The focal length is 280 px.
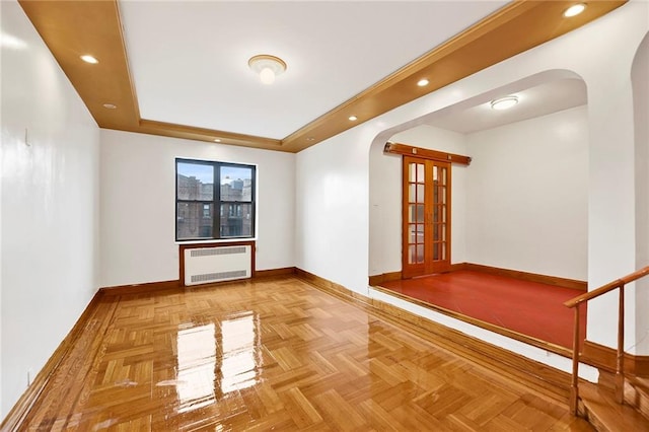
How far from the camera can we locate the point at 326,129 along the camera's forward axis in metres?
4.49

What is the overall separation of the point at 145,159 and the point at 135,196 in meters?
0.64

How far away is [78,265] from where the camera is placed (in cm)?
317

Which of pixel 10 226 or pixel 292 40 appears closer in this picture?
pixel 10 226

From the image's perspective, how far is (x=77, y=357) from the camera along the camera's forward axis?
2578 millimetres

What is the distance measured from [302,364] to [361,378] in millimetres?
541

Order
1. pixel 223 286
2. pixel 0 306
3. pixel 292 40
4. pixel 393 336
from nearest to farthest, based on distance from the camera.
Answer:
pixel 0 306, pixel 292 40, pixel 393 336, pixel 223 286

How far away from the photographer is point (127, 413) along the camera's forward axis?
1.86 metres

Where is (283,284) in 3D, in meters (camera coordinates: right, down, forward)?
(-0.77, 1.29, 5.26)

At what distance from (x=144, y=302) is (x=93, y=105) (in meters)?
2.75

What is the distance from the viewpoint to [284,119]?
429 cm

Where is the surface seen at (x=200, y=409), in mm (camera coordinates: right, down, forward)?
(-851, 1323, 1914)

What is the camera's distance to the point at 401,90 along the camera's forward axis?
306 centimetres

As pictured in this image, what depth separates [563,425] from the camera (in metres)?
1.77

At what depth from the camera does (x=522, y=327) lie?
2.70 m

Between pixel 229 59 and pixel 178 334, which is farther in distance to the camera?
pixel 178 334

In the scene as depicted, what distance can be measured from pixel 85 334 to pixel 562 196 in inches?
261

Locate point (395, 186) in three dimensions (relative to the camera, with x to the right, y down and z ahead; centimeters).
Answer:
(120, -50, 470)

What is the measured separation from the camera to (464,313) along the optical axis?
304cm

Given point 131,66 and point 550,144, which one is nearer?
point 131,66

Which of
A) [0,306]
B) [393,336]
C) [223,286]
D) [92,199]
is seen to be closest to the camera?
[0,306]

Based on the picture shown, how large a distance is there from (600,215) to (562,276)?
3104mm

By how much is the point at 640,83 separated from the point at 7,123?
13.0ft
